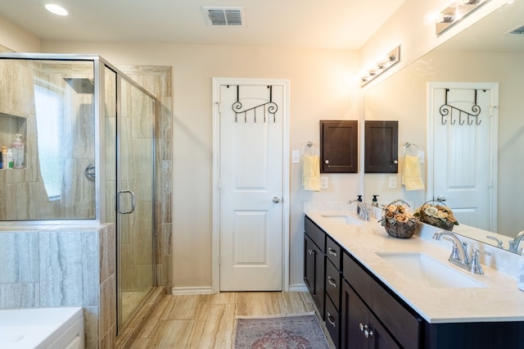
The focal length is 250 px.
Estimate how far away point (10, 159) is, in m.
1.926
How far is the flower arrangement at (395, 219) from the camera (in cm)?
168.3
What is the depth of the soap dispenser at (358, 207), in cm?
243.6
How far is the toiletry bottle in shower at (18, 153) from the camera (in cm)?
194.9
